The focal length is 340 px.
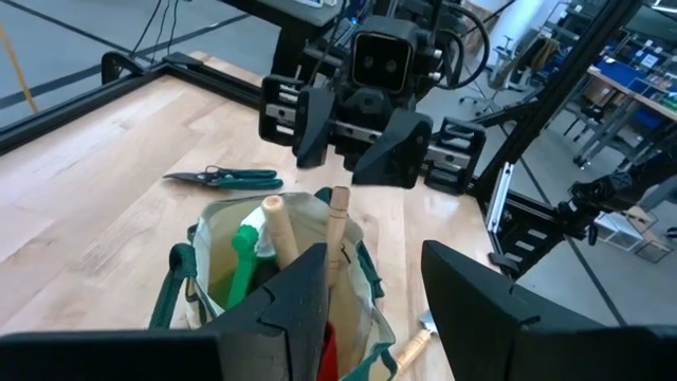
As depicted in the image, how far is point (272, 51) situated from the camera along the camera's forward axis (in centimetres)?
344.2

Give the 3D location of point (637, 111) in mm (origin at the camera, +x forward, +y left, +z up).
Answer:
(3932, -3437, 957)

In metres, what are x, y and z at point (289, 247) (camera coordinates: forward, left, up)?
(0.254, 0.038, -0.039)

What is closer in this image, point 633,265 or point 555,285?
point 555,285

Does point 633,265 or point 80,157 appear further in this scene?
point 633,265

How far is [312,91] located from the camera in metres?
0.260

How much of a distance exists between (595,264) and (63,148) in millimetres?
3190

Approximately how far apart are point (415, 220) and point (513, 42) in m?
4.744

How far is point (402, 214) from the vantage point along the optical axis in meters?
0.613

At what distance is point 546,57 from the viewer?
3.896 m

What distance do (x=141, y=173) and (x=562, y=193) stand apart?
12.113ft

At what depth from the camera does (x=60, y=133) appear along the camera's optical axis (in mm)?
462

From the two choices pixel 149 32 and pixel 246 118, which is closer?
pixel 246 118

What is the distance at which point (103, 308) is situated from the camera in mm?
315

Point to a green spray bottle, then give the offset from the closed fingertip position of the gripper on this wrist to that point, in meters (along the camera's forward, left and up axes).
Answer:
(242, 266), offset (0.126, 0.078, -0.031)

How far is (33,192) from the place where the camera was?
14.95 inches

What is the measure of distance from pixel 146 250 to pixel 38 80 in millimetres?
2266

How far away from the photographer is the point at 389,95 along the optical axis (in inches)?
11.15
